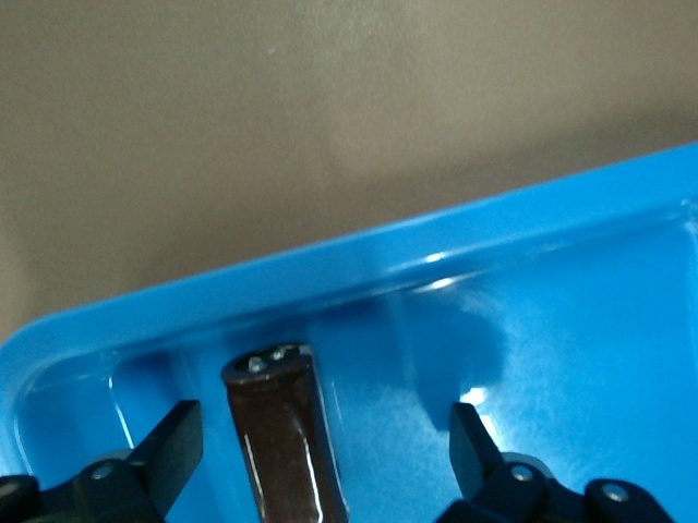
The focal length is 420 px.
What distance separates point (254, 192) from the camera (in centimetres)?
14.3

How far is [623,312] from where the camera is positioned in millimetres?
144

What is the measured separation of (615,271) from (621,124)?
4.9cm

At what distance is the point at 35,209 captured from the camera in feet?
0.479

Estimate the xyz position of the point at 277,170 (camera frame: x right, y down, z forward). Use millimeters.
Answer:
(-25, -32, 142)

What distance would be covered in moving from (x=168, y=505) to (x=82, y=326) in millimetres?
59

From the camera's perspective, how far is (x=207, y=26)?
0.445 feet

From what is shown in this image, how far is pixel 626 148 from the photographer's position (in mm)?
138

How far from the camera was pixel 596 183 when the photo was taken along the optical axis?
110 mm

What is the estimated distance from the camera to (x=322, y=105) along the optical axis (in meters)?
0.139

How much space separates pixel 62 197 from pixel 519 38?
162mm

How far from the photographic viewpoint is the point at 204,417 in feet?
0.502

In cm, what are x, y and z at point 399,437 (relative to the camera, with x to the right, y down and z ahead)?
(1.7, 6.2, 15.3)

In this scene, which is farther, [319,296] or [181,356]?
[181,356]

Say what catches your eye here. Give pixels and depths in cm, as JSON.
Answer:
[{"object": "capacitor", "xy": [281, 436], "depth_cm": 12.6}]

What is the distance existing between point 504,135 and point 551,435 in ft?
0.352
